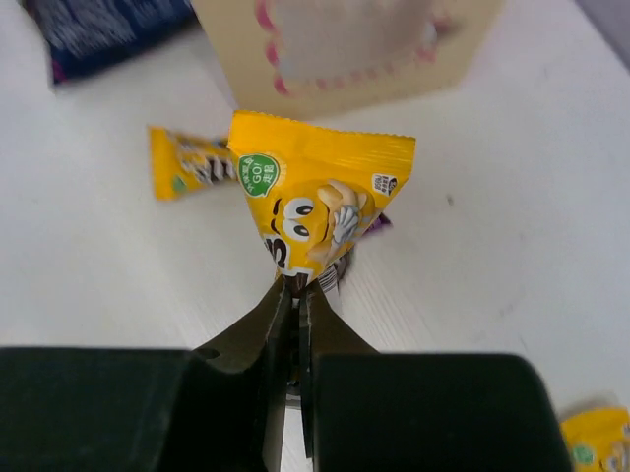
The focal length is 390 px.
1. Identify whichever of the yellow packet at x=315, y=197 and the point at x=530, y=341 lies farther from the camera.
the point at x=530, y=341
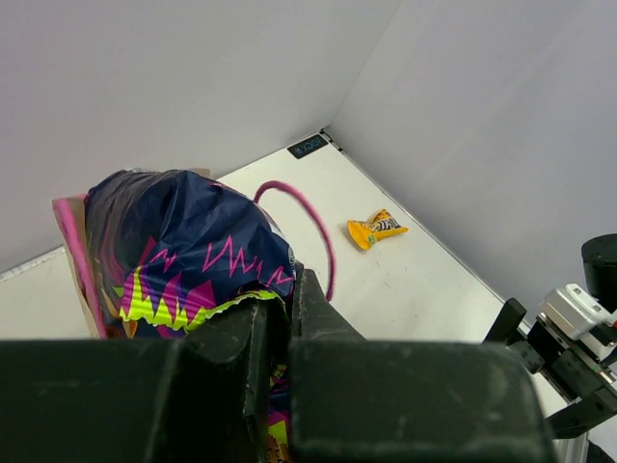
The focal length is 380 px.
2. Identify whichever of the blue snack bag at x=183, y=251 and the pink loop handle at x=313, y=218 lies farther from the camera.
the pink loop handle
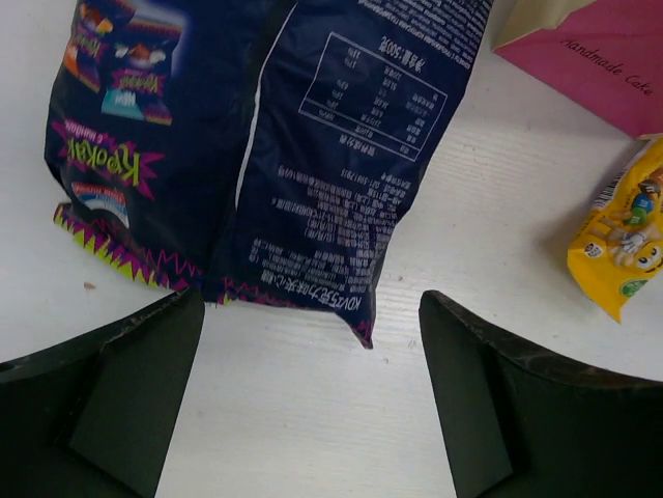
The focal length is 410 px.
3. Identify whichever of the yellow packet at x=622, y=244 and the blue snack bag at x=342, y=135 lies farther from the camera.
the yellow packet
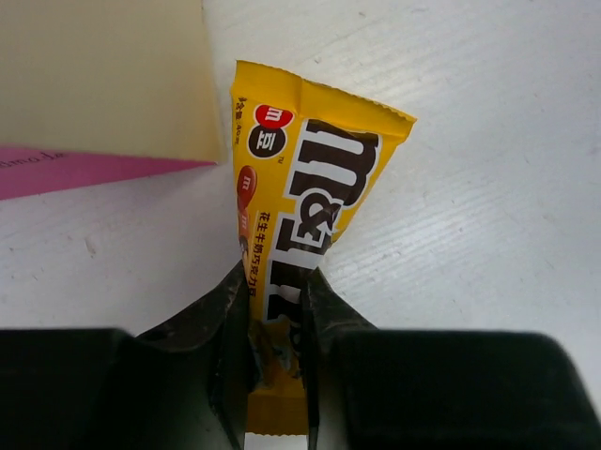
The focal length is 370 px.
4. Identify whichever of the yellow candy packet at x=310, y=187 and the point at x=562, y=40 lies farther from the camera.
the point at x=562, y=40
